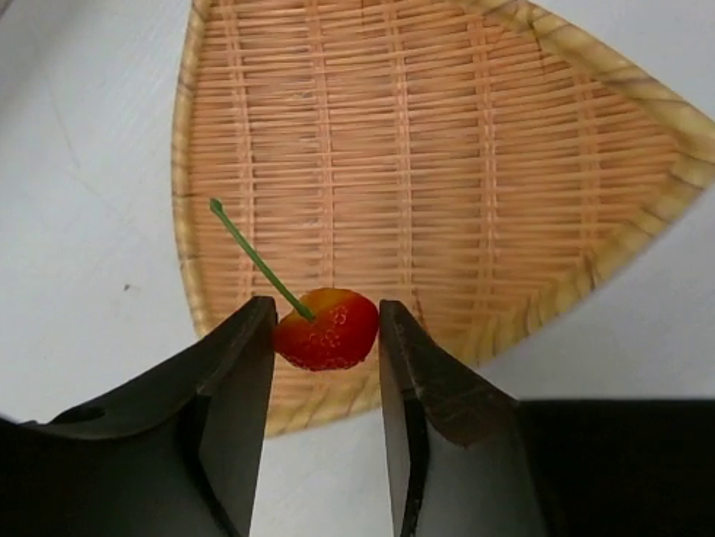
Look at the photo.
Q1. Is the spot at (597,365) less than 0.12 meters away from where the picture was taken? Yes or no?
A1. no

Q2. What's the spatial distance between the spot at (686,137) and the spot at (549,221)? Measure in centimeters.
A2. roughly 5.9 centimeters

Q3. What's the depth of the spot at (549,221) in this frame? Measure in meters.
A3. roughly 0.233 meters

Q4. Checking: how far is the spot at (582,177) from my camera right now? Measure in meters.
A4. roughly 0.223 meters

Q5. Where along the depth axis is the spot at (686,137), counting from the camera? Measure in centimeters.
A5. roughly 18.9 centimeters

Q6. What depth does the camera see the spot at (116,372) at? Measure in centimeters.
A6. roughly 31.6 centimeters

